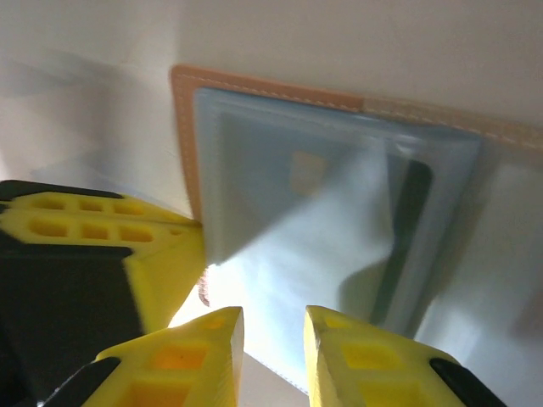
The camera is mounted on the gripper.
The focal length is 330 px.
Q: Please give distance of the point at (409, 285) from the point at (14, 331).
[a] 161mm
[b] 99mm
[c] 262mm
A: b
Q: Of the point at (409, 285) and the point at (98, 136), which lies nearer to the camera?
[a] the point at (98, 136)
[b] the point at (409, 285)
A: b
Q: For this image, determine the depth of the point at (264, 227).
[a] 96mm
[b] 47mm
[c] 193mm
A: a
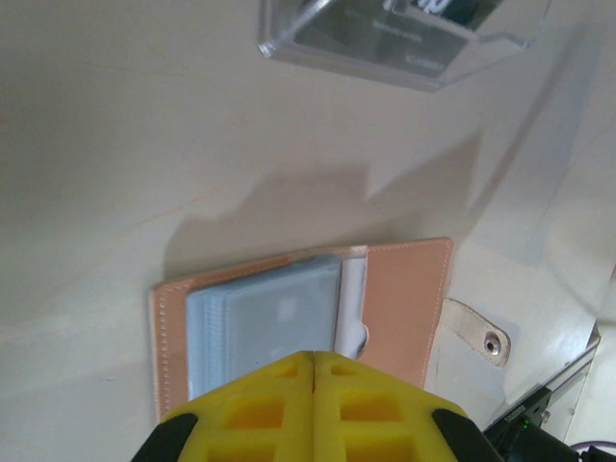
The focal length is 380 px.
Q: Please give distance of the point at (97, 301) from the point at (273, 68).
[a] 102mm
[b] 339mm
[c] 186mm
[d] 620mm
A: a
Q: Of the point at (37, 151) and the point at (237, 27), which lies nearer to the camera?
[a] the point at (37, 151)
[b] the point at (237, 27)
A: a
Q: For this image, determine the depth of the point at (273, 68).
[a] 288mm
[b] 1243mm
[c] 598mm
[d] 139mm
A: d
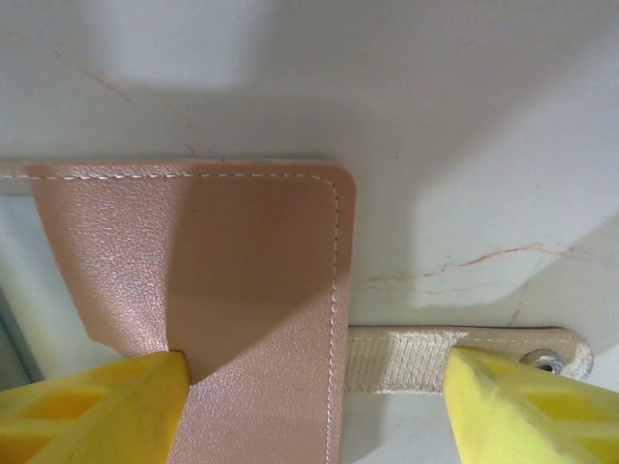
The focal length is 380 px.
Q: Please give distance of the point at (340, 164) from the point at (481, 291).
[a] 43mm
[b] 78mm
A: a
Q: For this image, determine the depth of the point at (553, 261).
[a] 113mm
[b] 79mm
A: b
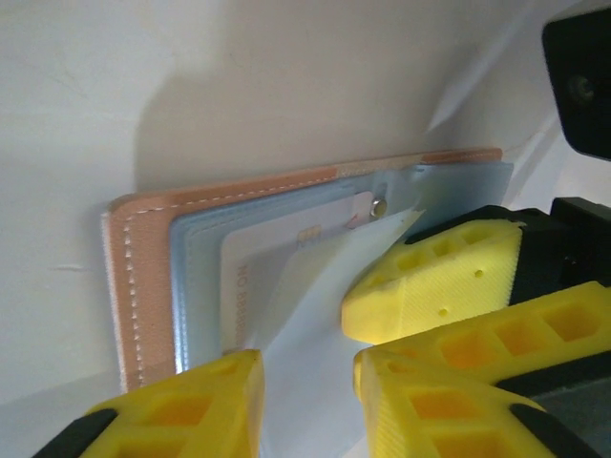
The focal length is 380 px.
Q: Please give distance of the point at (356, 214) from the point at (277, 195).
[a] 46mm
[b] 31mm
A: b
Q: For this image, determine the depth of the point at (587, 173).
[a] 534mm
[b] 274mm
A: b
